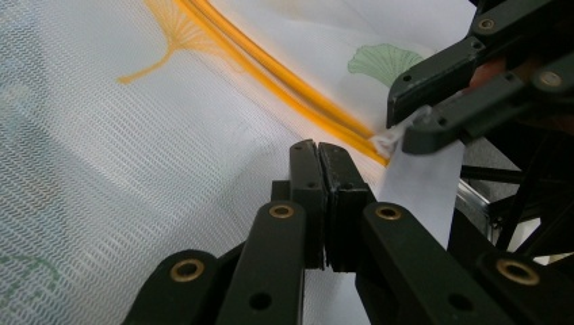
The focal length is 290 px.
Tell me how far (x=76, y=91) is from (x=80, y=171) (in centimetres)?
2.7

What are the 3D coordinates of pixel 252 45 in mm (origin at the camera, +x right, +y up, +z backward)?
(-16, 53, -132)

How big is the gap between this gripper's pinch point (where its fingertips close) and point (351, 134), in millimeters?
30

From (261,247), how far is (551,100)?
108 millimetres

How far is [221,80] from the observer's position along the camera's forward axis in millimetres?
117

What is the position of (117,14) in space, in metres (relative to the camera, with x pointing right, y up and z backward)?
(-0.063, 0.055, -0.108)

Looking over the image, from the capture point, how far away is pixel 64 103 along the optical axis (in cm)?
8.9

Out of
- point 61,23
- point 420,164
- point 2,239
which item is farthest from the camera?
point 420,164

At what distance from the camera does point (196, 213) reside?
0.09 metres

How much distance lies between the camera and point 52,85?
3.53 inches

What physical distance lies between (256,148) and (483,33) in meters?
0.10

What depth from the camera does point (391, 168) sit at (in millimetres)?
133

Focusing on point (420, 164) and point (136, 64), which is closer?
point (136, 64)

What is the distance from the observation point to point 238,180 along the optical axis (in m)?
0.10

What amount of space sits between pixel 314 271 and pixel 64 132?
3.43 inches

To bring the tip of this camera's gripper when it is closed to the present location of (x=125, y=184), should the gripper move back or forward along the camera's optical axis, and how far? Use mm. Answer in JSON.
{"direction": "back", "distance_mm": 27}

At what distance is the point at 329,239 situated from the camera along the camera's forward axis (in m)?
0.08

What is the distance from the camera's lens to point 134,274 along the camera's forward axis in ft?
0.26

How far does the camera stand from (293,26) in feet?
0.48

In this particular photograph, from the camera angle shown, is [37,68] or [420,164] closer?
[37,68]

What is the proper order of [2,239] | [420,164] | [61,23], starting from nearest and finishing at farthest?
[2,239], [61,23], [420,164]

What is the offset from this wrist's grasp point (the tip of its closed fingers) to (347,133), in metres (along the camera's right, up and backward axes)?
(0.016, 0.020, -0.013)

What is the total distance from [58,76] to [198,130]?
0.04 metres

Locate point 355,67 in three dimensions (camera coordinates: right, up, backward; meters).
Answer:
(0.036, 0.050, -0.155)

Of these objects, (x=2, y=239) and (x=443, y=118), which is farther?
(x=443, y=118)

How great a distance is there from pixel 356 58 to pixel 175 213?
0.402 ft

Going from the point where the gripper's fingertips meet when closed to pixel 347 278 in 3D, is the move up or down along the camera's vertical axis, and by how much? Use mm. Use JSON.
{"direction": "down", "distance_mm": 31}
